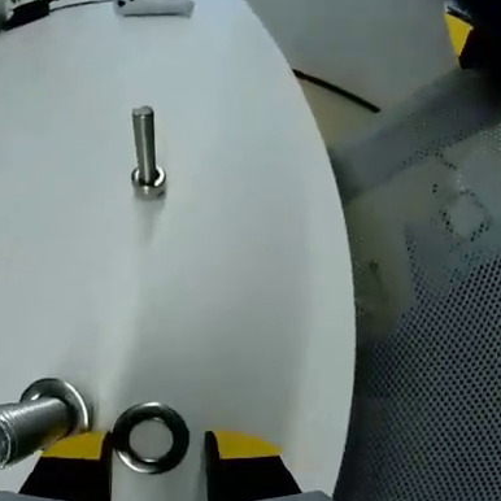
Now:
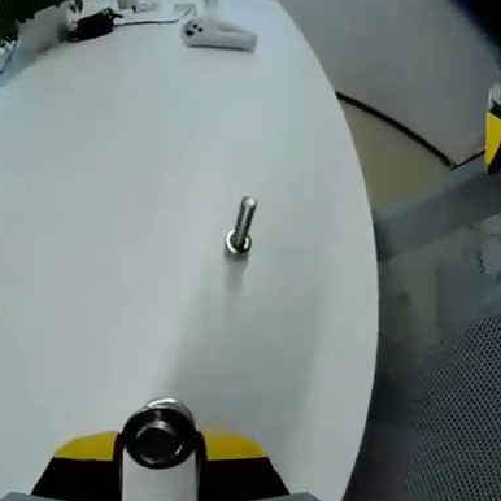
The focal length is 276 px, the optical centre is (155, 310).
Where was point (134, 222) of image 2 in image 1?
[34, 179]
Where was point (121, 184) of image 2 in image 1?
[27, 145]
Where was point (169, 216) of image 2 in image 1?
[73, 166]
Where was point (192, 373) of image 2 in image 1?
[97, 347]
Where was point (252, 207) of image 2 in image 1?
[148, 114]
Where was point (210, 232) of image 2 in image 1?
[120, 176]
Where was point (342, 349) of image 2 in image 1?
[306, 303]
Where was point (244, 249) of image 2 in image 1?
[157, 186]
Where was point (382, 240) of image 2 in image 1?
[343, 177]
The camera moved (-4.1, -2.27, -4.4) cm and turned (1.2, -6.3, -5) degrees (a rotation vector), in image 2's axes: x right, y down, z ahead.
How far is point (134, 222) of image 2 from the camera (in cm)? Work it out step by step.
Same point in image 1: (34, 179)
Lens distortion: too large to triangulate
Depth ≈ 22.0 cm
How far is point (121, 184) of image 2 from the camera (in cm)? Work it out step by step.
Same point in image 1: (27, 145)
Lens distortion: too large to triangulate
Depth ≈ 23.3 cm
